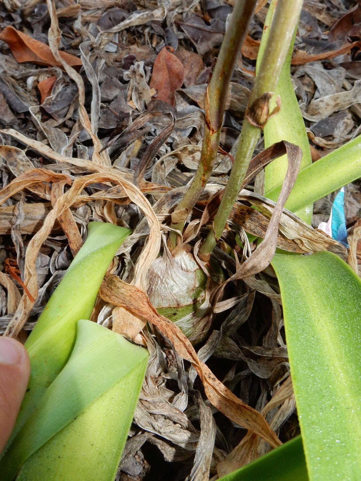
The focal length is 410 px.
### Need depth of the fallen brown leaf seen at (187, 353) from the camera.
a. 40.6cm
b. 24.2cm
b

